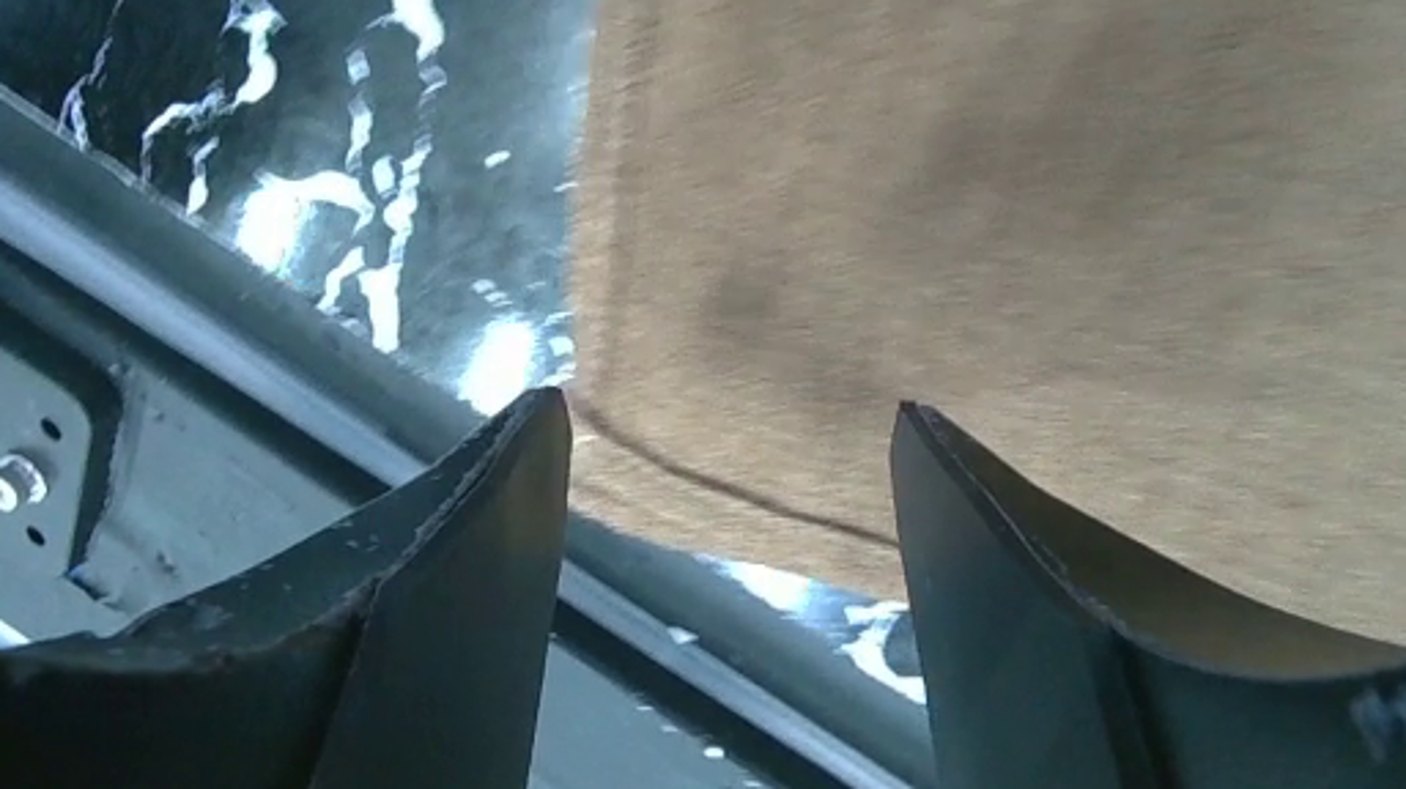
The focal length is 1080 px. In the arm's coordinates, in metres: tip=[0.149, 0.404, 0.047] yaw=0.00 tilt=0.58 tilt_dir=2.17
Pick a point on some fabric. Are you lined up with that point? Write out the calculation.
Fabric: pixel (1094, 75)
Going straight down, the gripper lands at: (786, 339)
Offset right in the picture ≈ 0.043 m
Offset up in the picture ≈ 0.046 m
Picture right, in the arm's axes = (cos(yaw), sin(yaw)) = (cos(0.00), sin(0.00)) = (1.000, 0.000)
Picture up, in the arm's axes = (-sin(yaw), cos(yaw)) = (0.000, 1.000)
Move = offset right * picture right + offset up * picture up = 0.043 * (1.000, 0.000) + 0.046 * (0.000, 1.000) = (0.043, 0.046) m
New position = tip + move = (0.149, 0.404) + (0.043, 0.046) = (0.192, 0.450) m
Length of the move = sqrt(0.043^2 + 0.046^2) = 0.063 m
Lined up (within 0.02 m)? 0.063 >= 0.02, so no
